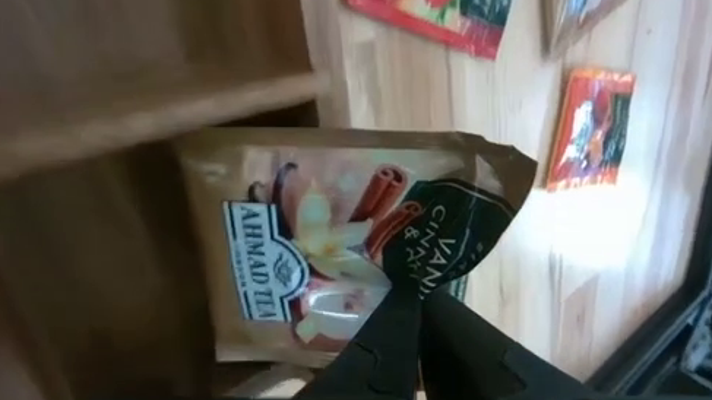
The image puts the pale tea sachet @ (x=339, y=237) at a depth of 10.3 cm.
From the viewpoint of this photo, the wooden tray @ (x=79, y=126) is 10.7 cm away.
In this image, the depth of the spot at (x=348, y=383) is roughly 6.1 cm.
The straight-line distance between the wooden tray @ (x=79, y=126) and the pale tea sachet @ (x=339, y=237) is 6.2 cm.
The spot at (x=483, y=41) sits 18.8 cm from the camera.
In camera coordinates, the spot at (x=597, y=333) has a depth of 35.7 cm.
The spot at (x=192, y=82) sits 12.3 cm from the camera.
